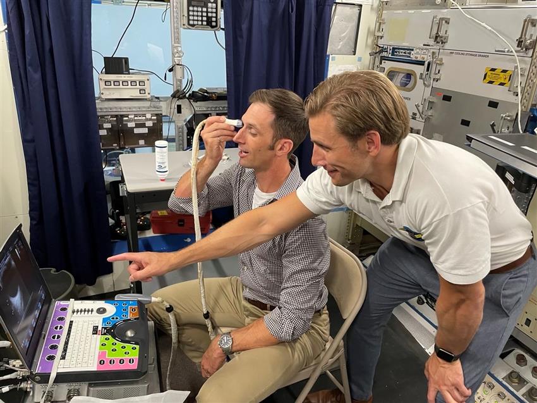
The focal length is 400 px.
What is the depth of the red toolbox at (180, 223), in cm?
249.6
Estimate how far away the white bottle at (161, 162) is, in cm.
196.3
